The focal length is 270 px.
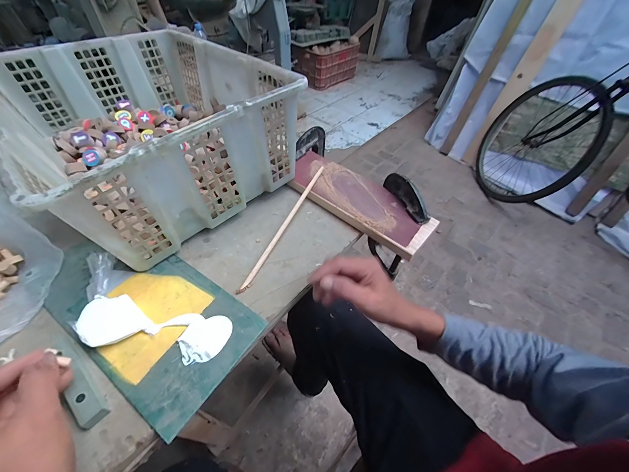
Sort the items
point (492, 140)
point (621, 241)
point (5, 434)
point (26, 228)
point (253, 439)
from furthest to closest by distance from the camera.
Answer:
point (492, 140) > point (621, 241) > point (253, 439) > point (26, 228) > point (5, 434)

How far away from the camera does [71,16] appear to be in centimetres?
178.2

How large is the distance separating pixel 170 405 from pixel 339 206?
0.347 m

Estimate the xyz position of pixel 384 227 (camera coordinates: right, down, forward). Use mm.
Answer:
(112, -14, 430)

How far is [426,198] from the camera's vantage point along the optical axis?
1.656m

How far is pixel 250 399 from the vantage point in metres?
0.948

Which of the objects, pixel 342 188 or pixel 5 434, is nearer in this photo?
pixel 5 434

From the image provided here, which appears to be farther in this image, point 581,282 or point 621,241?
point 621,241

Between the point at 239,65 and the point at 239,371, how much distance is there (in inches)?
38.28

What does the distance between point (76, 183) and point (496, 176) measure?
212.8 cm

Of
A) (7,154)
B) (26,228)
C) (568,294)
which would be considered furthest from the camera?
(568,294)

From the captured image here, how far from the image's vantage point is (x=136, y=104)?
0.608 metres

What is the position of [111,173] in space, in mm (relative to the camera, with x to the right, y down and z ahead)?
(-195, -60, 257)

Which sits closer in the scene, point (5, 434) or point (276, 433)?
point (5, 434)

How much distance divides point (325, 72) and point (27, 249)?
2.607m

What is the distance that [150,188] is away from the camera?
0.311 metres

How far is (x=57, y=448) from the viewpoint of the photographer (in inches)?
7.98

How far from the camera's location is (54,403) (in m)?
0.216

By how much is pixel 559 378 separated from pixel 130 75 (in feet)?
2.887

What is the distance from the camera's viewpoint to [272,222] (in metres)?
0.453

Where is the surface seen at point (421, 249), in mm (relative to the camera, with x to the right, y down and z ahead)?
(564, 73, 1404)

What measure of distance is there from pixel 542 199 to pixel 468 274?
702 millimetres

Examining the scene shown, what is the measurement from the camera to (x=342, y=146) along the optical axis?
78.94 inches
